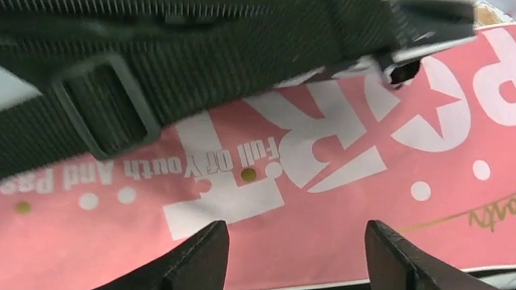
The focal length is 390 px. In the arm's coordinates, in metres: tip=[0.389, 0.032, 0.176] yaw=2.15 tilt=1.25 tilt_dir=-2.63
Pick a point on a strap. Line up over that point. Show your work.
Strap: at (116, 81)
Going straight down, the gripper lands at: (255, 278)
Error right in the image ≈ -0.057 m
Error up in the image ≈ 0.026 m
Image right, in the arm's axes = (cos(yaw), sin(yaw)) = (cos(2.15), sin(2.15)) = (-0.547, 0.837)
Image up, in the arm's axes = (-sin(yaw), cos(yaw)) = (-0.837, -0.547)
Move = error right × image right + error up × image up = -0.057 × (-0.547, 0.837) + 0.026 × (-0.837, -0.547) = (0.009, -0.062) m
New position = tip + move = (0.389, 0.032) + (0.009, -0.062) = (0.398, -0.030) m
Length of the move = √(0.009² + (-0.062)²) = 0.063 m
Lined up before the move (within 0.02 m)? 0.063 ≥ 0.02, so no
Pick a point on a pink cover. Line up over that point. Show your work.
Pink cover: at (480, 159)
Going straight down, the gripper lands at: (255, 278)
Error right in the image ≈ 0.185 m
Error up in the image ≈ 0.101 m
Image right, in the arm's axes = (cos(yaw), sin(yaw)) = (cos(2.15), sin(2.15)) = (-0.547, 0.837)
Image up, in the arm's axes = (-sin(yaw), cos(yaw)) = (-0.837, -0.547)
Move = error right × image right + error up × image up = 0.185 × (-0.547, 0.837) + 0.101 × (-0.837, -0.547) = (-0.186, 0.100) m
New position = tip + move = (0.389, 0.032) + (-0.186, 0.100) = (0.203, 0.132) m
Length of the move = √((-0.186)² + 0.100²) = 0.211 m
Lined up before the move (within 0.02 m)? 0.211 ≥ 0.02, so no
